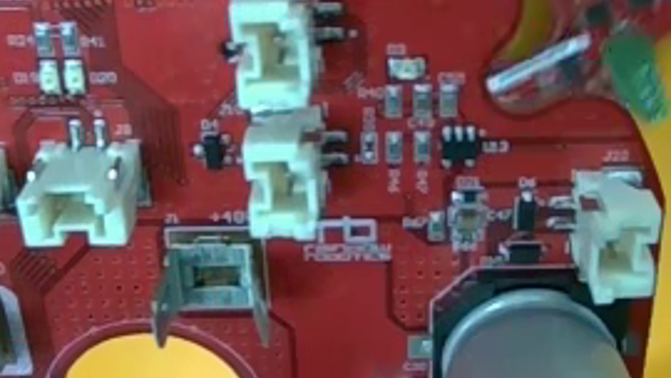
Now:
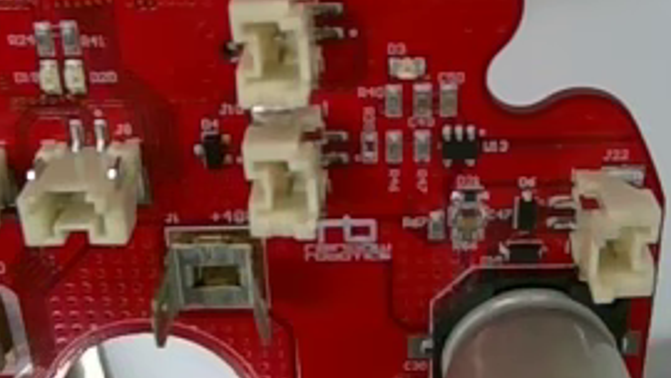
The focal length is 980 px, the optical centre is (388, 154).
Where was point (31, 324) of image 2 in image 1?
moved
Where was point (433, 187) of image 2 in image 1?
moved
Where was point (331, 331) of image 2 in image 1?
moved
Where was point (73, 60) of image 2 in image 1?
moved
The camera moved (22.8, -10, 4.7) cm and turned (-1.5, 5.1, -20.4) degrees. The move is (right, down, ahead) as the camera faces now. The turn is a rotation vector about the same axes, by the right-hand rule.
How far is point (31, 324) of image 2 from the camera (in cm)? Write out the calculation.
Same point in image 1: it moved, so can't triangulate
Estimated depth ≈ 9.3 cm
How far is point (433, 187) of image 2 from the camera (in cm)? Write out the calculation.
Same point in image 1: it moved, so can't triangulate
Estimated depth ≈ 8.6 cm
